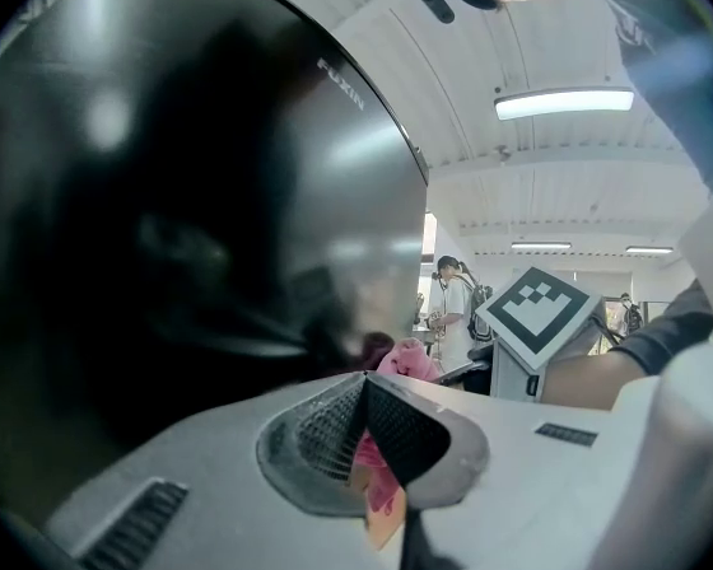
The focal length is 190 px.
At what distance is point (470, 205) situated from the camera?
2.833 meters

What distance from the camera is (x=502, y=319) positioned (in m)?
0.118

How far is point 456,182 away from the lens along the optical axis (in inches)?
94.16

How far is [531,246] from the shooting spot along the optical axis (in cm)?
285.6

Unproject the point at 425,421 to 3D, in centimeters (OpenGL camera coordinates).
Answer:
(2.8, -5.7, -6.7)

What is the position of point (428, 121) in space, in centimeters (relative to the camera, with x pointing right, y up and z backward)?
(73.7, 169.1, -153.3)

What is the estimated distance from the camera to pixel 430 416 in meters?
0.065

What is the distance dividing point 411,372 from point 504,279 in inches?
221.54

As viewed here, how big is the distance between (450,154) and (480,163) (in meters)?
0.385

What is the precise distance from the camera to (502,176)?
6.431 ft

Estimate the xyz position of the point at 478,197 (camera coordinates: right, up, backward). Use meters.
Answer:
(1.933, 1.383, -2.575)

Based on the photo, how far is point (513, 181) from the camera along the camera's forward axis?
6.451 ft

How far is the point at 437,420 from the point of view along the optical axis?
6.3 cm

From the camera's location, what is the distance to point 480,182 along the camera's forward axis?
2226mm
